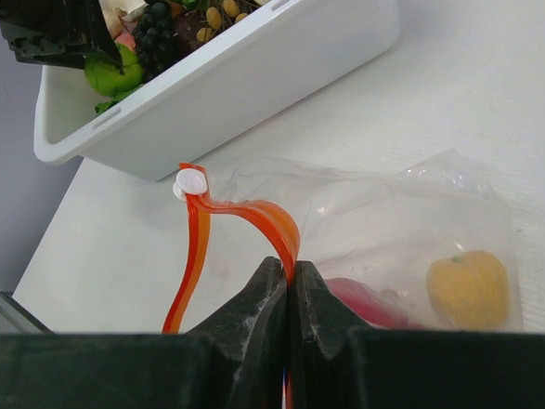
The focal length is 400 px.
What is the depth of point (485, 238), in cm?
33.9
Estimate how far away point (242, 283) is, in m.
0.432
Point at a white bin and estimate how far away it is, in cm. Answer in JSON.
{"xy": [304, 40], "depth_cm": 37.8}
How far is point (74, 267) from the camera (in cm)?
56.6
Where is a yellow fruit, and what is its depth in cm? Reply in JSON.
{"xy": [466, 277], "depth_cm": 32.8}
